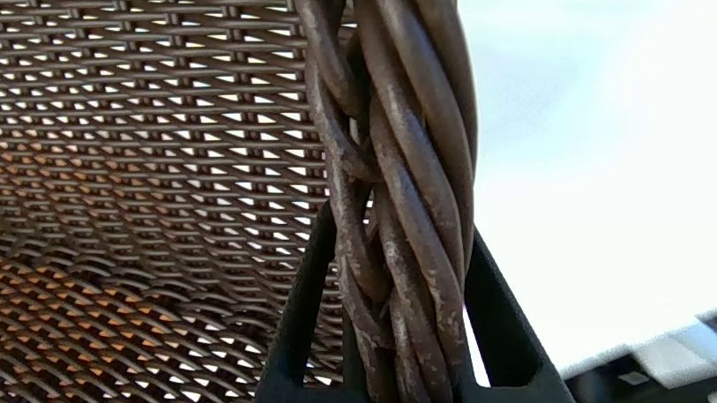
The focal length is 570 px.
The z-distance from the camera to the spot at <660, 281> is 38.0 cm.
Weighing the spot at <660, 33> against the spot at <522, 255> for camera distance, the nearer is the spot at <660, 33>.
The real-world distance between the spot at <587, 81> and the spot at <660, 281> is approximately 14.0 cm.
